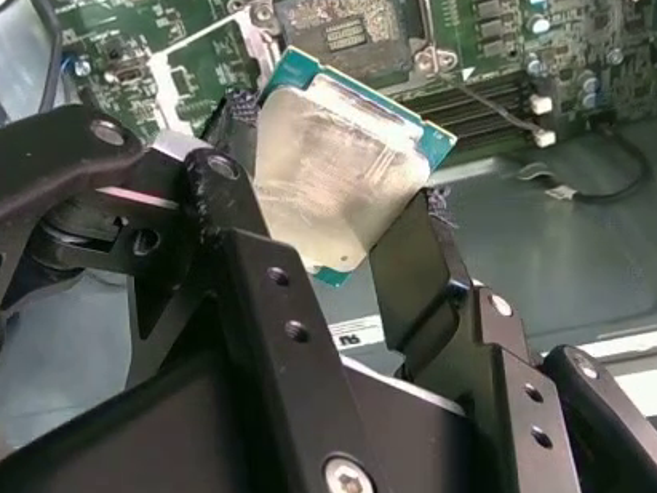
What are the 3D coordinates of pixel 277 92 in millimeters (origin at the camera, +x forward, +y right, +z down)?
(134, -11, -33)

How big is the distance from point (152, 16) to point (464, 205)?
187mm

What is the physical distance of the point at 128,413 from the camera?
6.5cm

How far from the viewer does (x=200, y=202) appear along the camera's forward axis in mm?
99

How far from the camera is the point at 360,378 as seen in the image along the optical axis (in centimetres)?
8.9

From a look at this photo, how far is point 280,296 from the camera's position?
8.4cm

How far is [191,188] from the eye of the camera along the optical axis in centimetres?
10.5

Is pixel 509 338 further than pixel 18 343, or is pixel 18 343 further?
pixel 18 343

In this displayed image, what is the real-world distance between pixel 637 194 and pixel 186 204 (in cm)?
26.6

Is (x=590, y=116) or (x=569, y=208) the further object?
(x=590, y=116)

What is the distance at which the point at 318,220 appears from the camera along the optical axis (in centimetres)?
15.4

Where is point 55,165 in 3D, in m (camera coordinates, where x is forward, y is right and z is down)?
(0.087, -0.039, -0.011)

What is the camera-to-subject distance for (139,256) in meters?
0.11

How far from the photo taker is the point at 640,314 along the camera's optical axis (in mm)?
247

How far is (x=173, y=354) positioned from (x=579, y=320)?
0.656 ft

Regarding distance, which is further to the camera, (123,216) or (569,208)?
(569,208)

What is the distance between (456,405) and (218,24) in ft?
0.84
